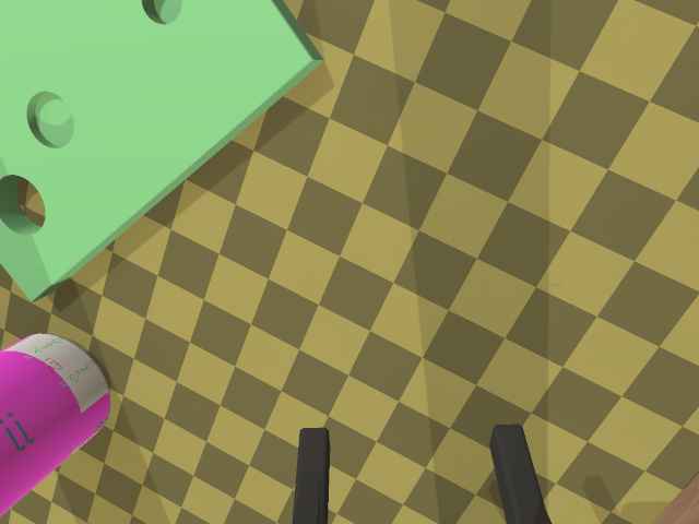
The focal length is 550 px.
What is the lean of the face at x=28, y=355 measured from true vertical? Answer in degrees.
roughly 0°
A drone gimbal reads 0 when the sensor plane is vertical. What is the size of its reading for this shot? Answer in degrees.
roughly 66°
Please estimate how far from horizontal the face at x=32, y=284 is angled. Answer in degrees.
roughly 0°
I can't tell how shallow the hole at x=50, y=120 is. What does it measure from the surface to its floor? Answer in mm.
roughly 5 millimetres
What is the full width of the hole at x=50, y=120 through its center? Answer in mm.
roughly 25 millimetres
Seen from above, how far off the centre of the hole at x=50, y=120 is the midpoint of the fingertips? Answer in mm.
roughly 189 millimetres
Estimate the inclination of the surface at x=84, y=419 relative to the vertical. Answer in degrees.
roughly 0°
